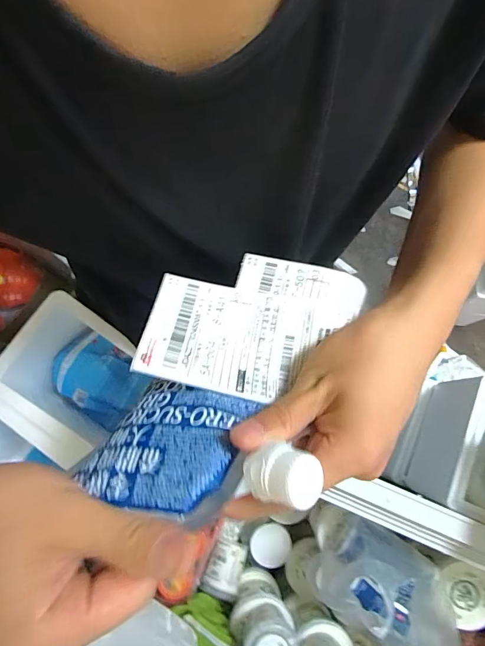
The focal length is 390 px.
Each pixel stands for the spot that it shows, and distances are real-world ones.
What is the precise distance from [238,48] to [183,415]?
17.2 cm

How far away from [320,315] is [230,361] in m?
0.065

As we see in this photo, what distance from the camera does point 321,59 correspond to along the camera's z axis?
0.157m

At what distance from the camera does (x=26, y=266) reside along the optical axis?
1176 millimetres

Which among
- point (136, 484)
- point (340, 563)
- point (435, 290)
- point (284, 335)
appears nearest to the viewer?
point (136, 484)

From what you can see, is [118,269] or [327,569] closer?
[118,269]

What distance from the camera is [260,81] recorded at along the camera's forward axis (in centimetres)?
15.9

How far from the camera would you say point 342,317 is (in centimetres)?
25.1

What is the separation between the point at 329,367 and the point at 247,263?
96 mm

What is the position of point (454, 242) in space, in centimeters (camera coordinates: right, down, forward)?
(12.6, -4.8, 23.4)

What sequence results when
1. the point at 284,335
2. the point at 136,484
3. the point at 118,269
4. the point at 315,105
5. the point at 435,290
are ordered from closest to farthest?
1. the point at 315,105
2. the point at 136,484
3. the point at 435,290
4. the point at 284,335
5. the point at 118,269

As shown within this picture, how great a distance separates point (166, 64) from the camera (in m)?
0.145

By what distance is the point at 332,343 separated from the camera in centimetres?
22.4

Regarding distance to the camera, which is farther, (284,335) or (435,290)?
(284,335)

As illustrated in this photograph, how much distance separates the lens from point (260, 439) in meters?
0.193

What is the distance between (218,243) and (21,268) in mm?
1118

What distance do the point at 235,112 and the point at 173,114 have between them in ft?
0.084

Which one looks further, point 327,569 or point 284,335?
point 327,569

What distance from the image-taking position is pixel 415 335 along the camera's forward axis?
214mm

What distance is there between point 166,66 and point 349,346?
0.505 ft

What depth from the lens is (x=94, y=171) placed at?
184mm

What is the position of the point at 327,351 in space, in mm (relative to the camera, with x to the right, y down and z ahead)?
(48, 16, 223)

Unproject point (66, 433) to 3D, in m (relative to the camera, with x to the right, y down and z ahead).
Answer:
(-0.205, 0.129, 0.461)
